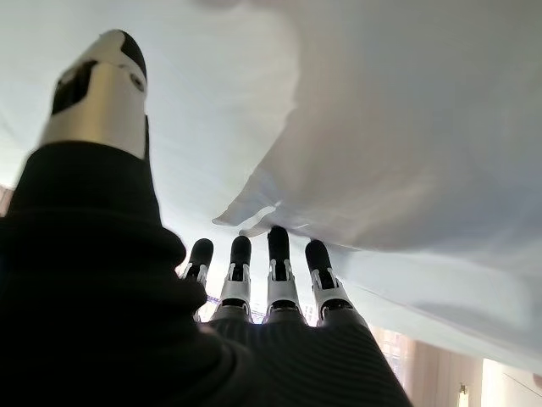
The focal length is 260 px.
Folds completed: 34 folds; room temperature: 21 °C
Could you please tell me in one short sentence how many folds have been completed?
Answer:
34 folds have been completed.
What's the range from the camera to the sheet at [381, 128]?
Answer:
11 cm
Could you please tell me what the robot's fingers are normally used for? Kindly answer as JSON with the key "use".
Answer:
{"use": "gripping and handling objects"}
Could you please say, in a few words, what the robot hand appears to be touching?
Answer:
White, sheet-like fabric
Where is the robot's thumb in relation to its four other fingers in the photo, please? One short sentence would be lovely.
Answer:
The thumb is to the left of the four other fingers.
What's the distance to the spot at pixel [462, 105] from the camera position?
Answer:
10 cm
